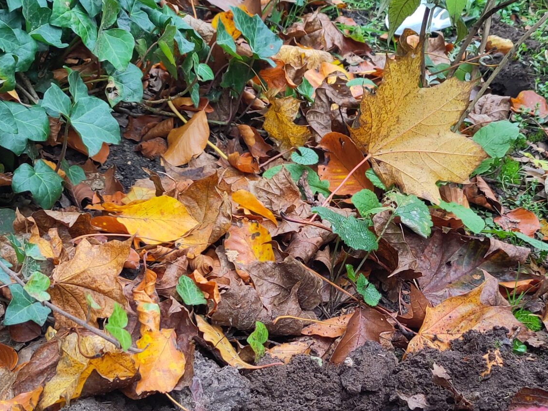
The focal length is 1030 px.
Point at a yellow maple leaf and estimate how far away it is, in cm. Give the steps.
Pixel: (416, 130)
Opposite edges: (388, 61), (438, 200)
Apparent size = √((438 − 388)² + (200 − 61)²) = 148 px
Real size ≈ 14.2 cm
Depth = focal length × real size ÷ apparent size = 1030 × 14.2 ÷ 148 = 98.8 cm
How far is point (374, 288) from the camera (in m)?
0.967
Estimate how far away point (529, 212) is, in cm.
108.7
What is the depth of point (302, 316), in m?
0.949
